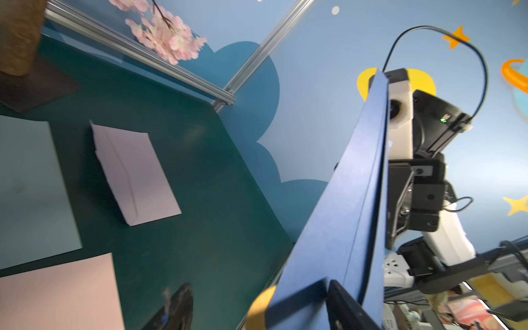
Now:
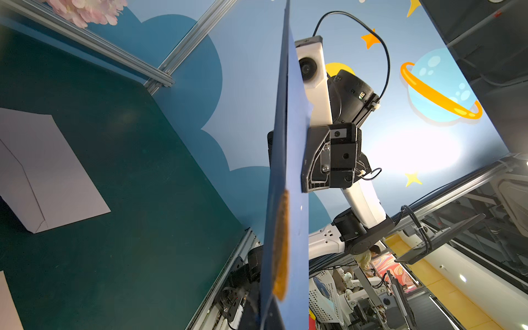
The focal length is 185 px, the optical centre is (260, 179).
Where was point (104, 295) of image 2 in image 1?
[172, 286]
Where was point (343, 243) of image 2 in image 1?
[412, 278]
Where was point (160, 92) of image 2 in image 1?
[224, 109]
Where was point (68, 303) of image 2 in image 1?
[148, 287]
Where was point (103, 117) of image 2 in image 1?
[181, 133]
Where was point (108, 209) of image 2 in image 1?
[180, 211]
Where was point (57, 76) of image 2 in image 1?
[153, 102]
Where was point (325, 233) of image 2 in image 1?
[388, 262]
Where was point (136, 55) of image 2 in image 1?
[208, 80]
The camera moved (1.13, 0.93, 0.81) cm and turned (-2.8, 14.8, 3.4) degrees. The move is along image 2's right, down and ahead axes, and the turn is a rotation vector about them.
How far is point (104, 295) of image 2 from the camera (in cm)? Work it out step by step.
Same point in image 1: (172, 286)
Lens distortion: small, but non-square pixels can throw off triangulation
Depth: about 28.6 cm
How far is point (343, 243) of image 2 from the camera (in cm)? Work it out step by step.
Same point in image 1: (412, 278)
Lens distortion: small, but non-square pixels can throw off triangulation
Depth: about 47.5 cm
